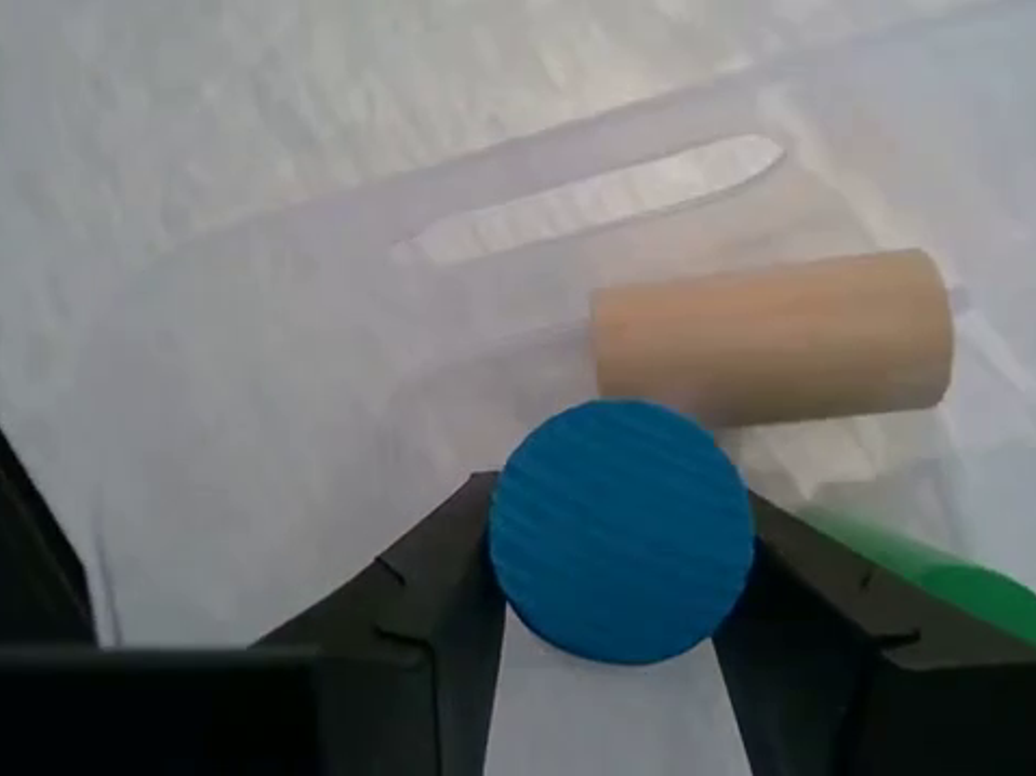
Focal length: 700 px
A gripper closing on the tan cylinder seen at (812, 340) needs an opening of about 2.8 cm.
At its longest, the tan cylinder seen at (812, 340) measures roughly 6.1 cm.
